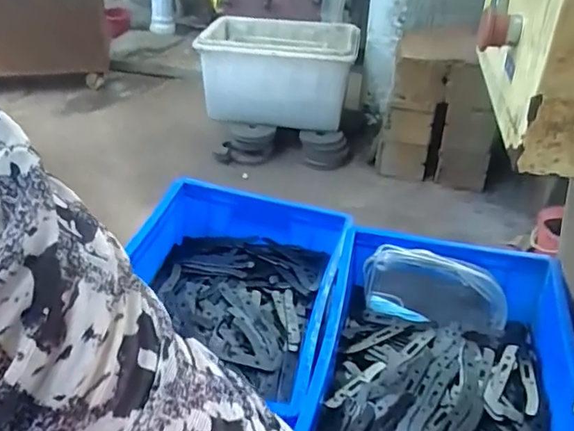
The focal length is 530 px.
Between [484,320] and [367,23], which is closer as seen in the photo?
[484,320]

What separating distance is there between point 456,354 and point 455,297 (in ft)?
0.315

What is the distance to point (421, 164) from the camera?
2218mm

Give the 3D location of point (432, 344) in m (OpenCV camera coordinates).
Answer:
(0.199, 0.176, 0.730)

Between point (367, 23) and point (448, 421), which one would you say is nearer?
point (448, 421)

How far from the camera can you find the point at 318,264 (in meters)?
0.849

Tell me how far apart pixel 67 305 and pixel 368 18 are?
273.1 centimetres

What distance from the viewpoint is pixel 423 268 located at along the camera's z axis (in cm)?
78.5

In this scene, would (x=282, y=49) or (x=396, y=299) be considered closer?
(x=396, y=299)

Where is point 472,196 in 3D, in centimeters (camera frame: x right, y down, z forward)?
(74.9, -7.8, 214.6)

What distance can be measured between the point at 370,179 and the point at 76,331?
2274 millimetres

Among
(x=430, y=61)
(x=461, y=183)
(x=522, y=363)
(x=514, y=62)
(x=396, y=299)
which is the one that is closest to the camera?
(x=514, y=62)

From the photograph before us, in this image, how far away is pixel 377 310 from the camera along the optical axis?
0.792m

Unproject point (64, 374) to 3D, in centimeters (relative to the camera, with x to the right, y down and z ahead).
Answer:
(-6.0, 4.3, 14.4)

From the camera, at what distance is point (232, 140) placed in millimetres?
2343

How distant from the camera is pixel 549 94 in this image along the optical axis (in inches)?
16.15

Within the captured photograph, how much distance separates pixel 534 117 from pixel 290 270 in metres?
0.497

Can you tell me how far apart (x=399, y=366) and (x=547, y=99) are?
409 mm

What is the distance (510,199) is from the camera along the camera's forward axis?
6.842 ft

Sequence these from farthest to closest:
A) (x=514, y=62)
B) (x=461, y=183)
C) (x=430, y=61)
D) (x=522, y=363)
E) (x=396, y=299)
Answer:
(x=461, y=183) > (x=430, y=61) > (x=396, y=299) > (x=522, y=363) > (x=514, y=62)

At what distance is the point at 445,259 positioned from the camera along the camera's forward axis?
2.532ft

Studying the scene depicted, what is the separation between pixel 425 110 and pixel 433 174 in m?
0.473

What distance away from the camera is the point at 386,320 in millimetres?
777
